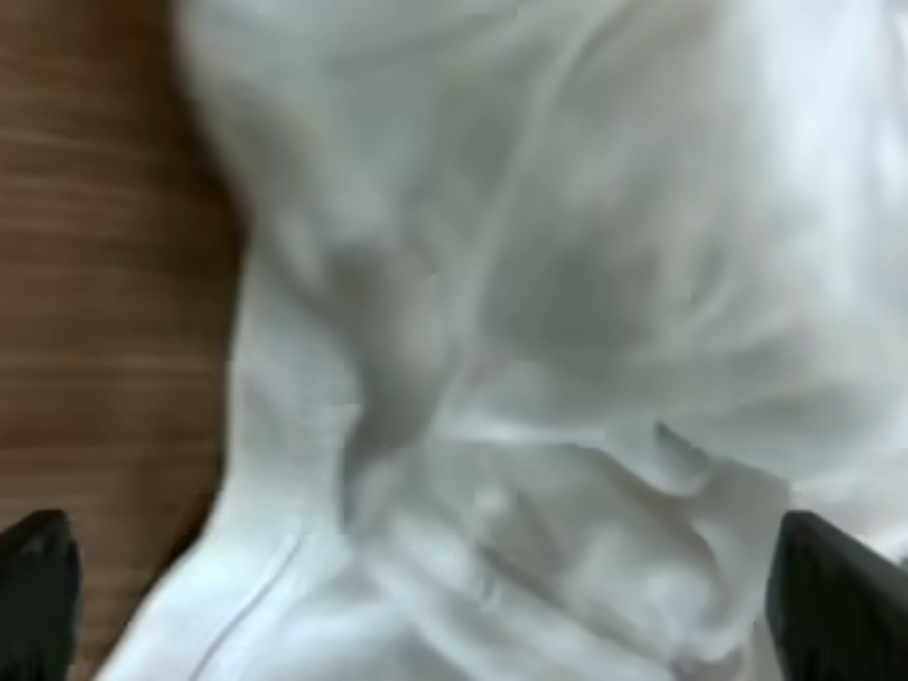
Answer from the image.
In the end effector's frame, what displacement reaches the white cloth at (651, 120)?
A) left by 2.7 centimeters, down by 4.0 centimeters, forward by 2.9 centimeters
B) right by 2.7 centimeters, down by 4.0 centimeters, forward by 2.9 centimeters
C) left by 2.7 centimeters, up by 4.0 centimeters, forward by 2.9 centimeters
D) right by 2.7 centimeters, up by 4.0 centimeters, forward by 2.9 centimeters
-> D)
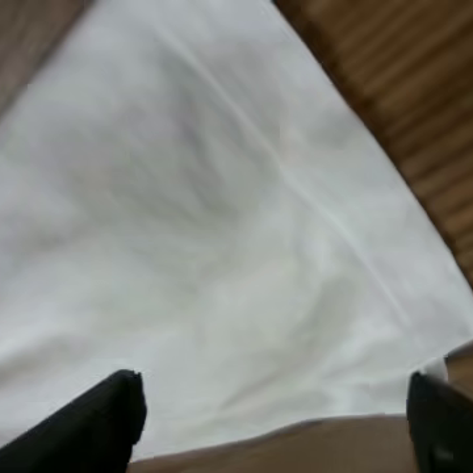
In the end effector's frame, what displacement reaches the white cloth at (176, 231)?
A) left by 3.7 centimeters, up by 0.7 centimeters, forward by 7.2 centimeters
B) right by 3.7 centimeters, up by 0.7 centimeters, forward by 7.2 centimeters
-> A)
